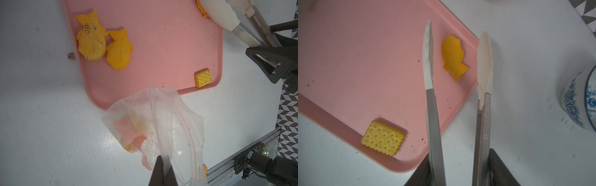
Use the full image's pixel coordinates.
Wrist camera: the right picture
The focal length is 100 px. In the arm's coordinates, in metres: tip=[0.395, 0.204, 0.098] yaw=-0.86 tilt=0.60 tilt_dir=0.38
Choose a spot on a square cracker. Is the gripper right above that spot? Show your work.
Square cracker: pixel (382, 138)
Going straight down, the gripper lands at: (445, 134)
Offset right in the image ≈ -0.087 m
Offset up in the image ≈ 0.001 m
Image right, in the arm's axes = (cos(yaw), sin(yaw)) = (cos(-0.86), sin(-0.86)) = (0.652, -0.758)
Image up, in the arm's axes = (-sin(yaw), cos(yaw)) = (0.758, 0.652)
Move = offset right × image right + offset up × image up = -0.087 × (0.652, -0.758) + 0.001 × (0.758, 0.652) = (-0.056, 0.067) m
Target = tip + move = (0.395, 0.204) + (-0.056, 0.067) = (0.339, 0.271) m
Length of the move = √((-0.056)² + 0.067²) = 0.087 m
Lined up (within 0.02 m)? 0.087 ≥ 0.02, so no
